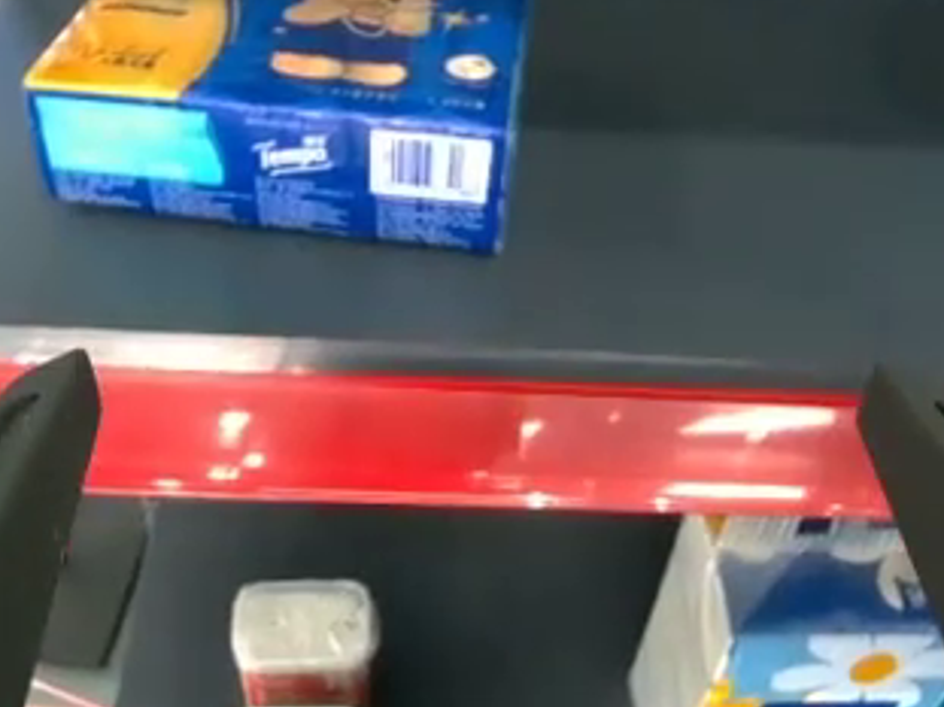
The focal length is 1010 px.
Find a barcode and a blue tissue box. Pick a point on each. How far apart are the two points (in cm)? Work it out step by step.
Barcode: pixel (420, 171), depth ~ 32.7 cm
Blue tissue box: pixel (277, 71), depth ~ 33.0 cm
Offset in the image plane ~ 5.8 cm
Depth offset = 33.0 - 32.7 = 0.3 cm
Total distance = sqrt(offset in the image plane**2 + depth offset**2) = sqrt(5.8**2 + 0.3**2) = 5.8 cm
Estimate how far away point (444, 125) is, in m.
0.315
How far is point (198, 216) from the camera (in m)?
0.353
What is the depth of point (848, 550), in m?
0.534
